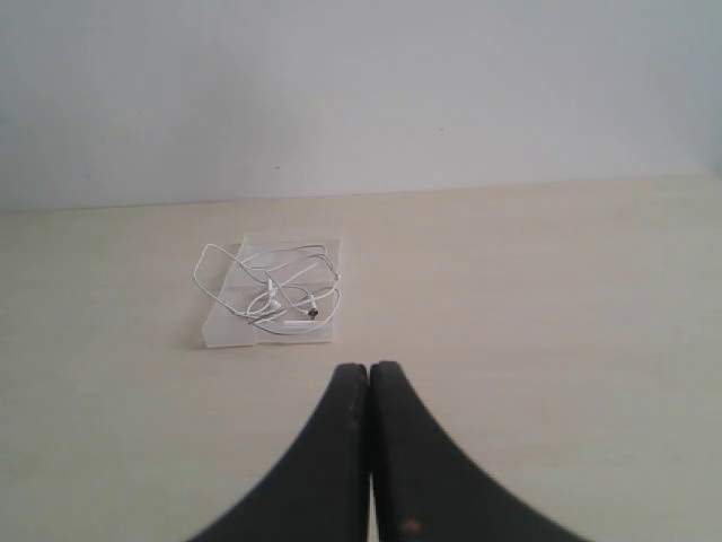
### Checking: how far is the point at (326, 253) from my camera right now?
58.6 cm

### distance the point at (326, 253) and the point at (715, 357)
35.2 cm

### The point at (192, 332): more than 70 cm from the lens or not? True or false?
False

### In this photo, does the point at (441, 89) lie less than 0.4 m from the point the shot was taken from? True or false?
False

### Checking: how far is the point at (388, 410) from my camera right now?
9.4 cm

